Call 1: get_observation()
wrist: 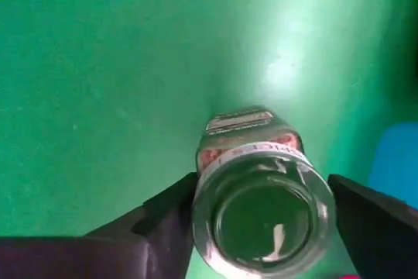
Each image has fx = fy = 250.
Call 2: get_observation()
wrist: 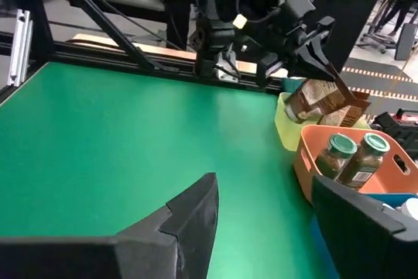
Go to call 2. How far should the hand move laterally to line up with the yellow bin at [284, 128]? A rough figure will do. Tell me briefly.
Something like 0.07 meters to the right.

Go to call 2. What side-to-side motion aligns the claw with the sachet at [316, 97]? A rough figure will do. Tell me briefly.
About 0.12 meters to the right.

